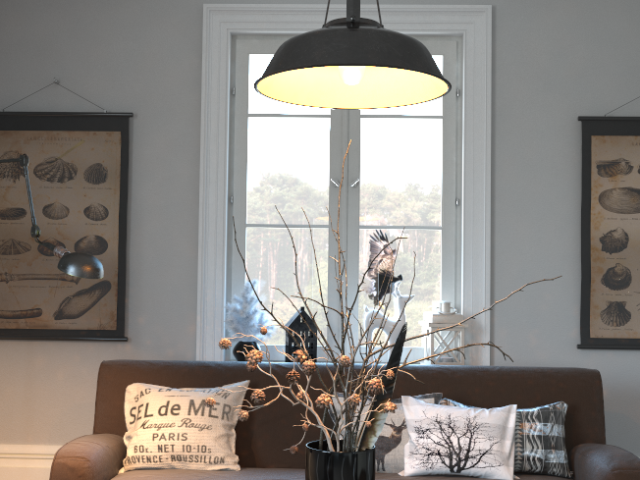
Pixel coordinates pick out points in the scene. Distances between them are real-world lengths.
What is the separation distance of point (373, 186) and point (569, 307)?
3.71ft

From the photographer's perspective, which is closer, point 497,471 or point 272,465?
point 497,471

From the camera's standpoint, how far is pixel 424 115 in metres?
4.37

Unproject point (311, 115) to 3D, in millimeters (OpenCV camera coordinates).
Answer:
(-42, -628, 4389)

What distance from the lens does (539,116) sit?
432 centimetres

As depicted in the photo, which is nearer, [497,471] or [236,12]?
[497,471]

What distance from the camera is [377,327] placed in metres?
4.11

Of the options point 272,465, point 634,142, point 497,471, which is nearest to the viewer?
point 497,471

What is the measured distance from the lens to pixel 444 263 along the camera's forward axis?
14.2 ft

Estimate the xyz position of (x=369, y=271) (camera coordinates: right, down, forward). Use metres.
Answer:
(0.25, 0.16, 4.35)

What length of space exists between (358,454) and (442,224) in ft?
7.74

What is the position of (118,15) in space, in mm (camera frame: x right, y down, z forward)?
(-1019, -1136, 4407)

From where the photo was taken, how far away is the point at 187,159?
172 inches

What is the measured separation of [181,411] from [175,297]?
0.95m

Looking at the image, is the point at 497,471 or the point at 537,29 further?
the point at 537,29

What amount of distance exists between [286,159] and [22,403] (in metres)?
1.79

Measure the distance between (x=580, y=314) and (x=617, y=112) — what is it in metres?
1.02

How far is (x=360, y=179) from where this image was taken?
437 cm

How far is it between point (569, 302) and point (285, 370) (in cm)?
150

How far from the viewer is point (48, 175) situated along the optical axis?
14.2 feet

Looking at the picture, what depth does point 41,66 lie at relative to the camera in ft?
14.5

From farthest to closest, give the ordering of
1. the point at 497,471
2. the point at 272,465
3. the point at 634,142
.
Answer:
the point at 634,142 → the point at 272,465 → the point at 497,471

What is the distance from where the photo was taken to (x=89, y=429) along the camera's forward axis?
4301 mm
